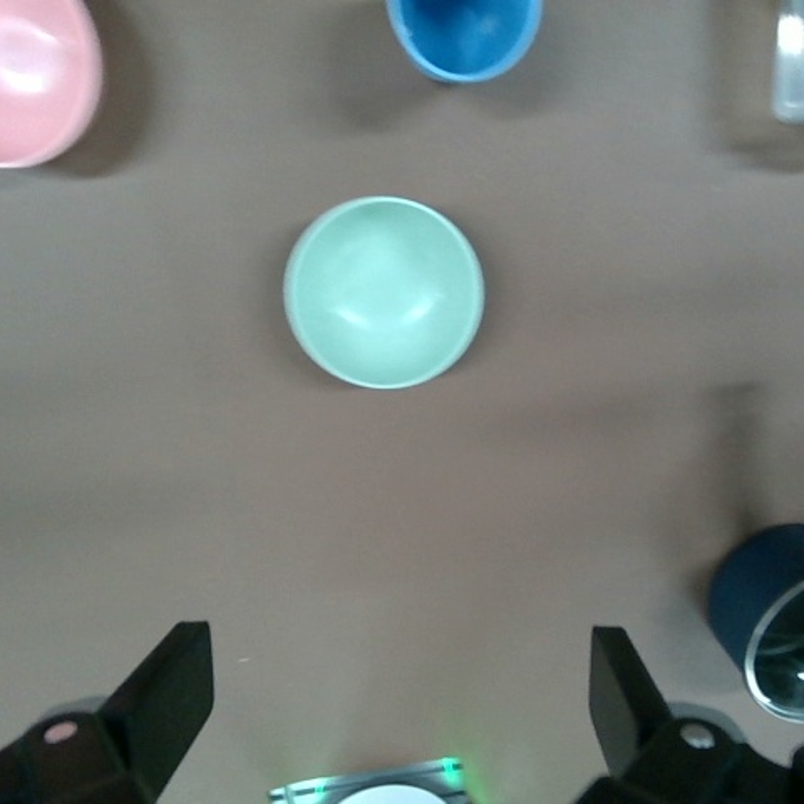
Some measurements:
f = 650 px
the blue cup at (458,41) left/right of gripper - Right
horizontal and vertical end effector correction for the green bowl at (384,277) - 1.4 in to the left, 4.7 in up
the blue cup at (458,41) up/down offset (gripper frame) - 11.1 in up
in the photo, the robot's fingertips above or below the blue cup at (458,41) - Below
